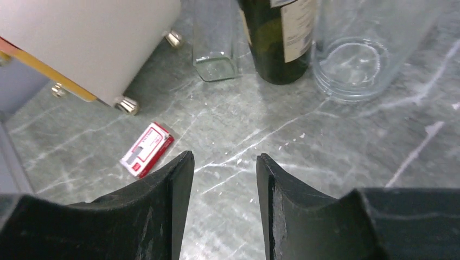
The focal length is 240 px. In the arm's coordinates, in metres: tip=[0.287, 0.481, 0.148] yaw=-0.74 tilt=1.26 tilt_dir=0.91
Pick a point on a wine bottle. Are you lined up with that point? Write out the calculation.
Wine bottle: at (276, 19)
Where the gripper would land, going straight down: (257, 188)
Gap right in the image ≈ 0.040 m
Gap up in the image ≈ 0.127 m
Image right, in the arm's axes = (cos(yaw), sin(yaw)) = (cos(-0.74), sin(-0.74)) = (0.738, -0.674)
Image up, in the arm's axes = (-sin(yaw), cos(yaw)) = (0.674, 0.738)
Move = gap right * image right + gap up * image up = 0.040 * (0.738, -0.674) + 0.127 * (0.674, 0.738) = (0.115, 0.067) m
New position = tip + move = (0.287, 0.481) + (0.115, 0.067) = (0.402, 0.548) m
Length of the move = sqrt(0.115^2 + 0.067^2) = 0.133 m
Lined up (within 0.02 m)? 0.133 >= 0.02, so no
